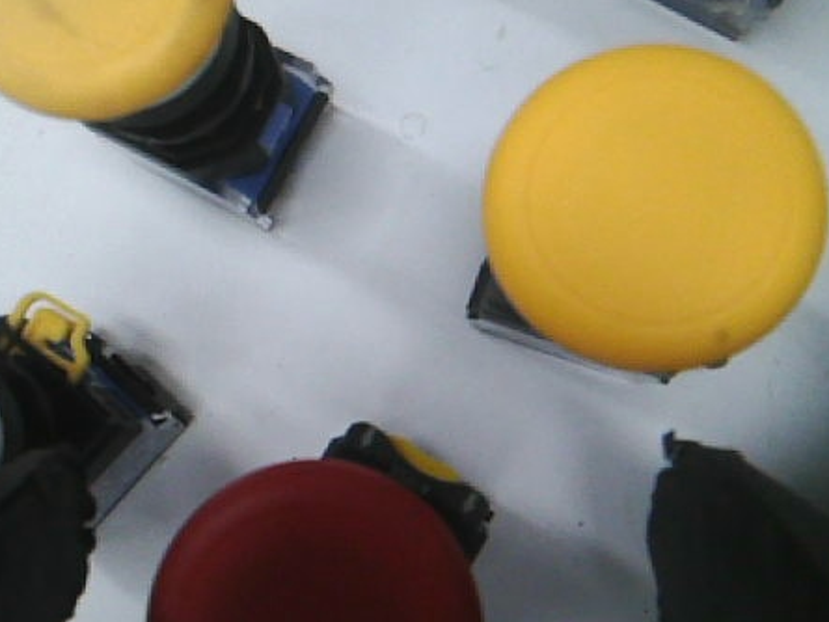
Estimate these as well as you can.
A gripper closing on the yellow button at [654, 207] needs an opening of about four centimetres.
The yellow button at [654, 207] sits ten centimetres from the camera.
